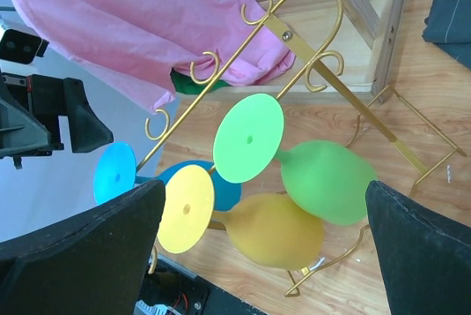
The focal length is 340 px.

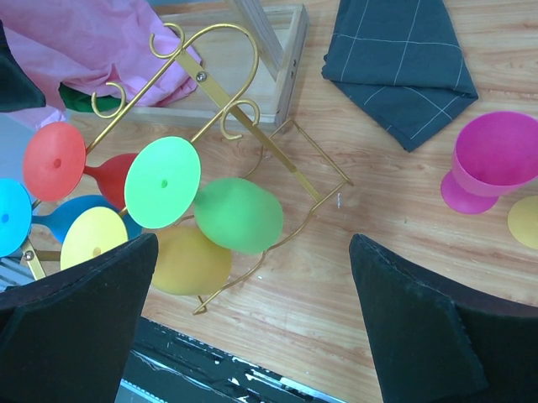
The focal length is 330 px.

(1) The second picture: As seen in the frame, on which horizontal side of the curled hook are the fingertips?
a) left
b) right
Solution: b) right
